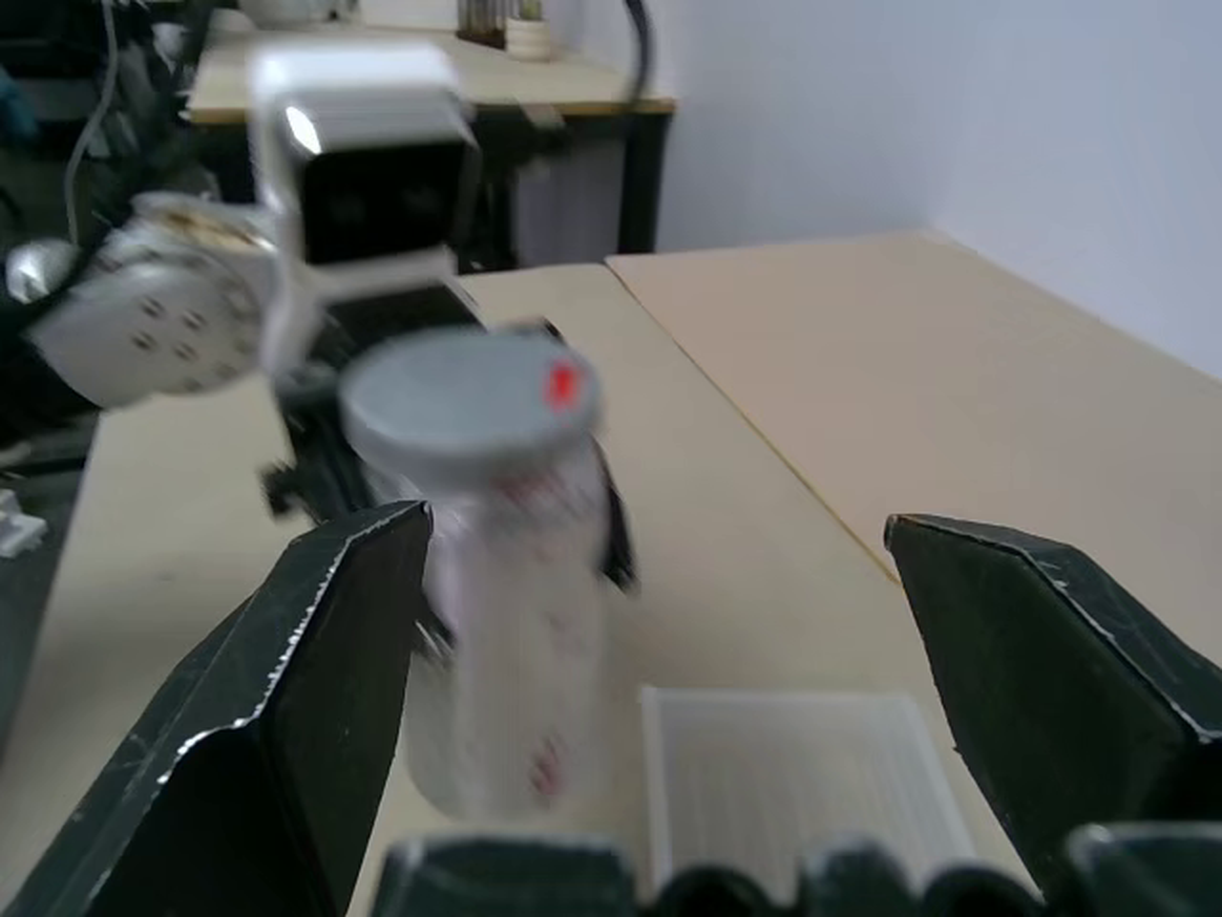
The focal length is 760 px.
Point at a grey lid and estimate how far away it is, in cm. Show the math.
Position in the image: (451, 411)
Edges: (346, 430), (597, 380)
Span in pixels = √((597 − 346)² + (430 − 380)²) = 256 px
True span ≈ 4.8 cm
Distance from the camera = focal length × true span ÷ span in pixels = 760 × 4.8 ÷ 256 = 14.2 cm
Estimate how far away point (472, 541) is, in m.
0.137
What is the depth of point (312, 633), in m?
0.065
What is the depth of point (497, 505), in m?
0.135
